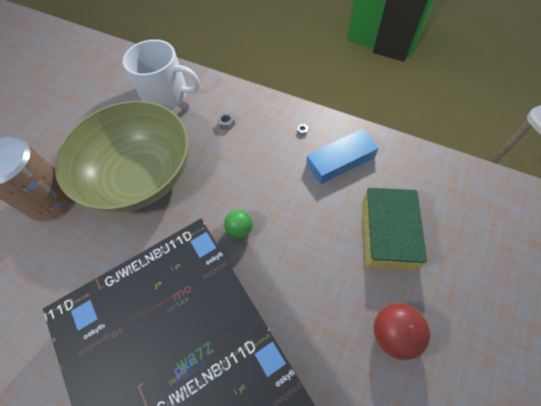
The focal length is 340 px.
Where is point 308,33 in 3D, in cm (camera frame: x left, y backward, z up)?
(-22.9, -199.9, 100.8)

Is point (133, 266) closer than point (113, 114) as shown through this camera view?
Yes

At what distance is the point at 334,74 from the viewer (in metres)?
1.828

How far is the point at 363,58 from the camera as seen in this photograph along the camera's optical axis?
1.877m

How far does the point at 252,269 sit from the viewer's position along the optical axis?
0.449 meters

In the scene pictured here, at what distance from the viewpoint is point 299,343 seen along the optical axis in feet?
1.325

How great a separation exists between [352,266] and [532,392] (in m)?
0.232

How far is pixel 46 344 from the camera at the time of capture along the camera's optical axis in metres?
0.416

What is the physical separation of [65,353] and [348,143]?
446 mm

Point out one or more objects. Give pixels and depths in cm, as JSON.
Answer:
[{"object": "nut", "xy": [226, 117], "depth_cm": 56.8}, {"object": "ball", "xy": [238, 224], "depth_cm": 43.9}, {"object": "can", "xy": [30, 182], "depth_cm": 42.8}, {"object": "block", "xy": [341, 156], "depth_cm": 49.8}]

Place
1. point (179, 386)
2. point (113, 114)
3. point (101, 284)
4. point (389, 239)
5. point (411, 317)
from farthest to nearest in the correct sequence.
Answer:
point (113, 114) > point (389, 239) > point (101, 284) > point (411, 317) > point (179, 386)

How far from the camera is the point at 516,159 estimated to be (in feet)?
5.007

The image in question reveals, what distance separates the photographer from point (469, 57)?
1.844 meters

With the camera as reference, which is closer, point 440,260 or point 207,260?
point 207,260

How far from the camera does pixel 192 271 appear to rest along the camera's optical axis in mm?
394

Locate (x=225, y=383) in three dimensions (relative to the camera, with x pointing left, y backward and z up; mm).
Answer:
(45, -338, -181)

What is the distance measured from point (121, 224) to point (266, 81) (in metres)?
1.517

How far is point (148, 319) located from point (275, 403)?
0.160 m
